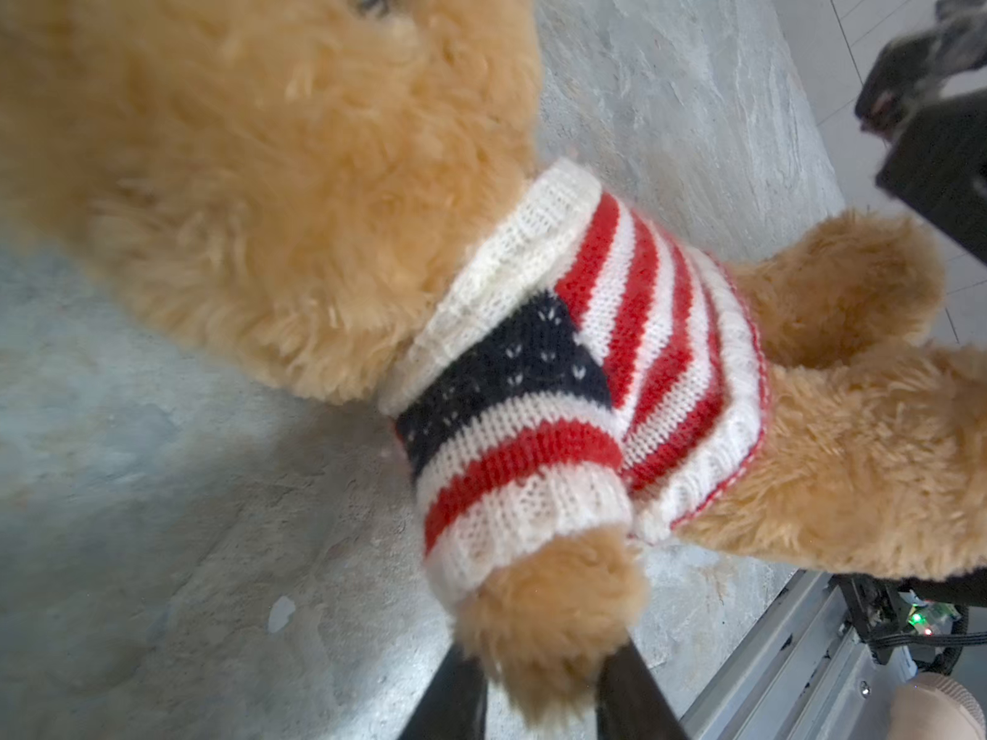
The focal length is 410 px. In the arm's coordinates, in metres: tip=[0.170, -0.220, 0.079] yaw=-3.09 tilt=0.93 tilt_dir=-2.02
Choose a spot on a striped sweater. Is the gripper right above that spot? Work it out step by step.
Striped sweater: pixel (641, 334)
Spot straight below the gripper: (425, 598)
Offset right in the image ≈ 0.016 m
Offset up in the image ≈ 0.065 m
Image right, in the arm's axes = (cos(yaw), sin(yaw)) = (cos(-3.09), sin(-3.09)) = (-0.999, -0.052)
Image up, in the arm's axes = (-sin(yaw), cos(yaw)) = (0.052, -0.999)
Move = offset right × image right + offset up × image up = 0.016 × (-0.999, -0.052) + 0.065 × (0.052, -0.999) = (-0.013, -0.066) m
New position = tip + move = (0.170, -0.220) + (-0.013, -0.066) = (0.157, -0.286) m
Distance to move = √((-0.013)² + (-0.066)²) = 0.067 m
Lined up (within 0.02 m)? 0.067 ≥ 0.02, so no
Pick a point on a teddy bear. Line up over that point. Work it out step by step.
Teddy bear: pixel (256, 192)
Spot straight below the gripper: (425, 598)
Offset right in the image ≈ -0.065 m
Offset up in the image ≈ 0.070 m
Image right, in the arm's axes = (cos(yaw), sin(yaw)) = (cos(-3.09), sin(-3.09)) = (-0.999, -0.052)
Image up, in the arm's axes = (-sin(yaw), cos(yaw)) = (0.052, -0.999)
Move = offset right × image right + offset up × image up = -0.065 × (-0.999, -0.052) + 0.070 × (0.052, -0.999) = (0.069, -0.067) m
New position = tip + move = (0.170, -0.220) + (0.069, -0.067) = (0.239, -0.287) m
Distance to move = √(0.069² + (-0.067)²) = 0.096 m
Lined up already (within 0.02 m)? 0.096 ≥ 0.02, so no
